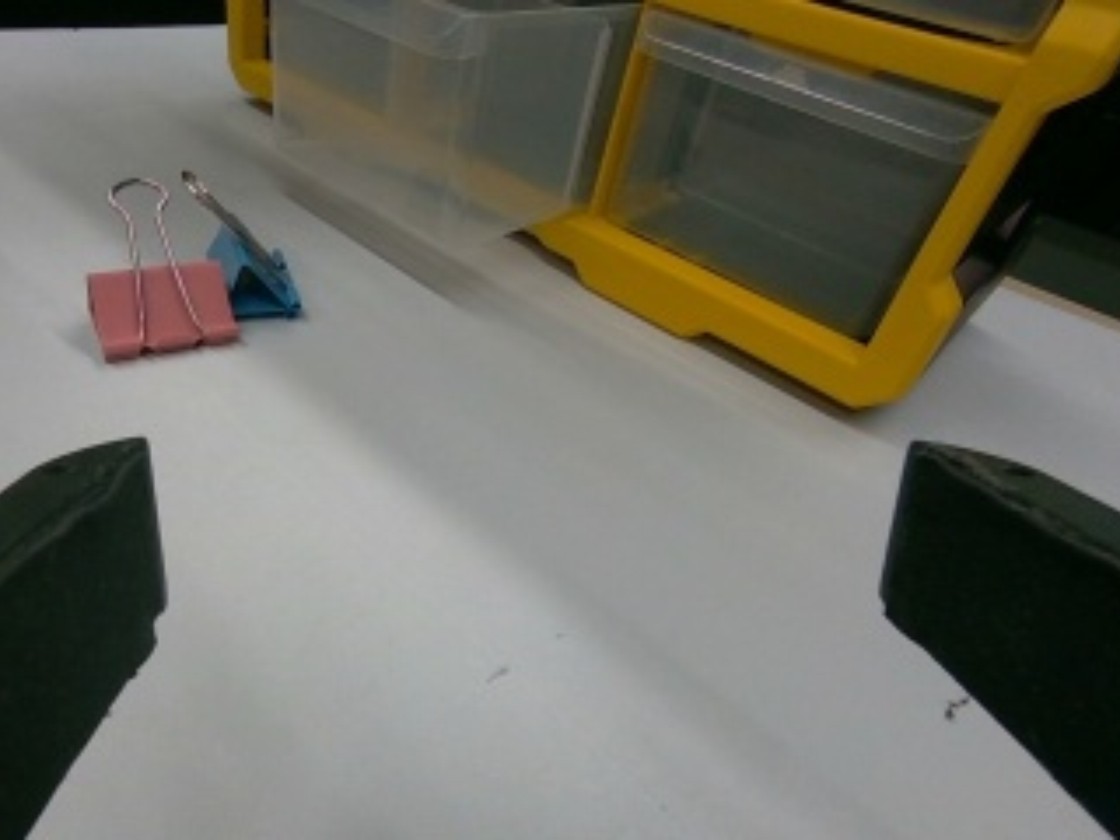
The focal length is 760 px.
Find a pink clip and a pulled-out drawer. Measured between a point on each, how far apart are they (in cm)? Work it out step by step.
Pink clip: at (159, 313), depth ≈ 24.0 cm
Pulled-out drawer: at (453, 106), depth ≈ 24.7 cm
Gap across the image ≈ 11.5 cm
Depth gap = 24.7 − 24.0 = 0.7 cm
Straight-line distance = √(gap across the image² + depth gap²) = √(11.5² + 0.7²) = 11.5 cm
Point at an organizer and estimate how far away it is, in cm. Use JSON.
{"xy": [841, 334], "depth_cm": 26.8}
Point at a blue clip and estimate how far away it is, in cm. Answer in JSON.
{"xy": [260, 285], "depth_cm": 26.9}
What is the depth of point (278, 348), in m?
0.254
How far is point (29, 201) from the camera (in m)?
0.310
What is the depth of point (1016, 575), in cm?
7.6
